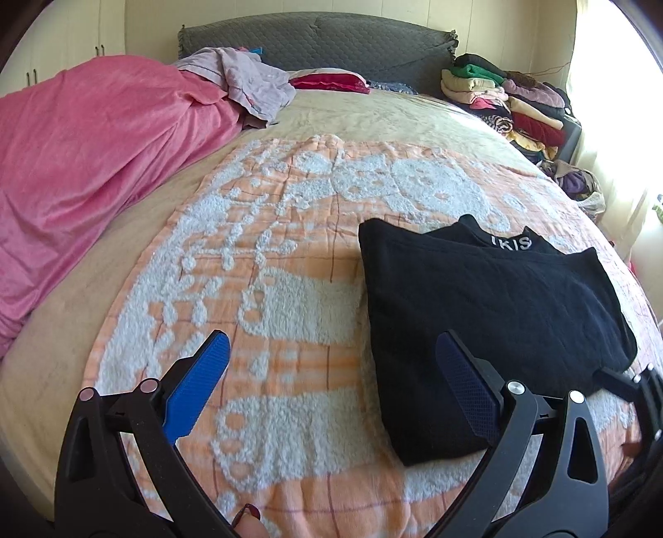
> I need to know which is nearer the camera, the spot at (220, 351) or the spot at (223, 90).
spot at (220, 351)
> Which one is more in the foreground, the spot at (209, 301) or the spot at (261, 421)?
spot at (261, 421)
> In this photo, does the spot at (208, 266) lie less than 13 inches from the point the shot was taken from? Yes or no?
Yes.
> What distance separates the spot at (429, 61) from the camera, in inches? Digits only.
53.0
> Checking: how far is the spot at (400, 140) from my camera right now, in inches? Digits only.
22.9
